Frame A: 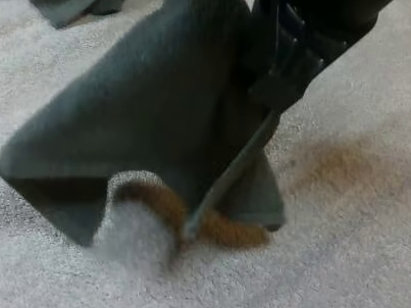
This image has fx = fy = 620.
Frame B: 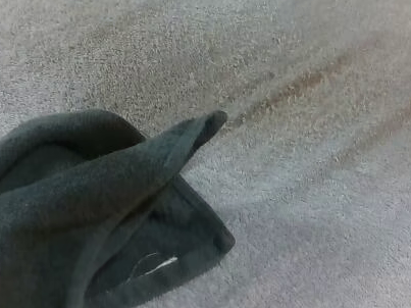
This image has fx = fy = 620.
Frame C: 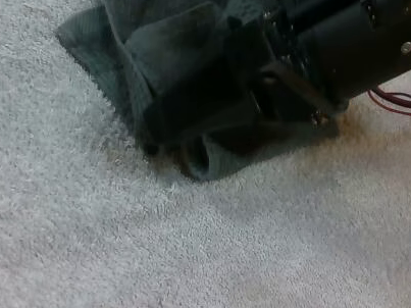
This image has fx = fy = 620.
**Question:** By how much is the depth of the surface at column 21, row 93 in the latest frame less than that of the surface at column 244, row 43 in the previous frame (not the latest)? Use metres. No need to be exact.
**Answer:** 0.13 meters.

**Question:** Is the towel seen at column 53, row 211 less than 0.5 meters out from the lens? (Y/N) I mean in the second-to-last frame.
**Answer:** Y.

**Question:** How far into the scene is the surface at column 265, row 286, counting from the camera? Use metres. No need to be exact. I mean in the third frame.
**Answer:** 0.34 meters.

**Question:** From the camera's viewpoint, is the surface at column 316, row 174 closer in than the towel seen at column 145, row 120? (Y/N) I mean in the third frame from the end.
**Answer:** N.

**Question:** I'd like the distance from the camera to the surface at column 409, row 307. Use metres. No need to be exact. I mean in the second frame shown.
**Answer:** 0.37 meters.

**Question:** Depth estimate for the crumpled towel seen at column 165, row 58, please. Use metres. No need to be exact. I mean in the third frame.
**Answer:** 0.35 meters.

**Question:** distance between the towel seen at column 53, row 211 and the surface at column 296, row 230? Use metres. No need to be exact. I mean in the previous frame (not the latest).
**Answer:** 0.14 meters.

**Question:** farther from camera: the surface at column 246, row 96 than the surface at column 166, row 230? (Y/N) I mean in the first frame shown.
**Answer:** N.

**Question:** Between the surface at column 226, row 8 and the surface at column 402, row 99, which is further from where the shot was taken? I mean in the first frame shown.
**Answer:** The surface at column 402, row 99.

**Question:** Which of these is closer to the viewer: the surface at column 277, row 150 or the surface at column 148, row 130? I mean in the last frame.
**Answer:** The surface at column 148, row 130.

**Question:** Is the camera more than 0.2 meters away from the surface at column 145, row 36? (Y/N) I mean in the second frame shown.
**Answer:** Y.

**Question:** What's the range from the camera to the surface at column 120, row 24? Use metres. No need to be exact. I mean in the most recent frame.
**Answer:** 0.36 meters.

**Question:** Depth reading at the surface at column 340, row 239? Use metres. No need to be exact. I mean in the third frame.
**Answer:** 0.37 meters.

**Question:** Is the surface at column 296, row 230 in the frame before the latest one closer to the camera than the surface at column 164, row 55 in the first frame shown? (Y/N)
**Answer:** N.

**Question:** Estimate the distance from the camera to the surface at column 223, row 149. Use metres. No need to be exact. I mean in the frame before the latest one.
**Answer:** 0.40 meters.

